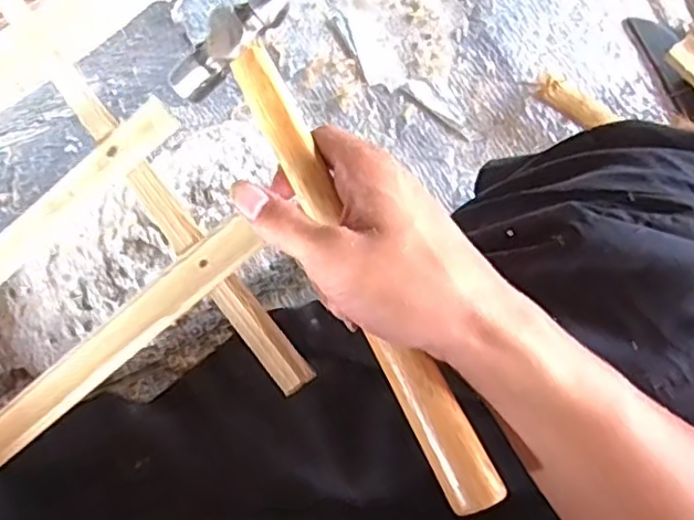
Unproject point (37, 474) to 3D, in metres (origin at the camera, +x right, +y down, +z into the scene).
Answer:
(-0.198, 0.137, 0.432)

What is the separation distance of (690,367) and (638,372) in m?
0.022

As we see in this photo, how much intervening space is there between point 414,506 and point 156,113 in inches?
10.23

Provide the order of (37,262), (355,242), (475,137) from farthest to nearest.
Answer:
(475,137)
(37,262)
(355,242)

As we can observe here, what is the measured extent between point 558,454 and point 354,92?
35.7 centimetres

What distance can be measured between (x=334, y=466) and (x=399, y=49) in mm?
350

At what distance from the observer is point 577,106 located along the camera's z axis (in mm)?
530

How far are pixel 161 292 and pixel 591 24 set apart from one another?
0.418 m

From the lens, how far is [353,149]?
0.316 metres

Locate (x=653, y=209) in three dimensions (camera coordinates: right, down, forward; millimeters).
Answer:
(149, -25, 336)

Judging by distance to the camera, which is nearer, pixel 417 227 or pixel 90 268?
pixel 417 227

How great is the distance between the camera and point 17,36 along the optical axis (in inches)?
43.36

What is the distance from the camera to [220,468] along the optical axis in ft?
1.353

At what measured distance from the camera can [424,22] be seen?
0.570m

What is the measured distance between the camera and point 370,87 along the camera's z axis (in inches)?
22.13

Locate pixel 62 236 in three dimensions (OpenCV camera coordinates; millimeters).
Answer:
(-187, -15, 441)

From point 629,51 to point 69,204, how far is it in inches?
17.61

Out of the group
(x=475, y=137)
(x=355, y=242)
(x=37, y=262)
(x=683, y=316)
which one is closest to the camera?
(x=355, y=242)

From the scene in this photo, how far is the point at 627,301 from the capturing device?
1.058 ft

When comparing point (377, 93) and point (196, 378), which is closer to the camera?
point (196, 378)

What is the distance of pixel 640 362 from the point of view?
317 millimetres

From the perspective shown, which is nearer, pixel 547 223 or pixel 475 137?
pixel 547 223

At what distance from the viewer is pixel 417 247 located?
0.930ft
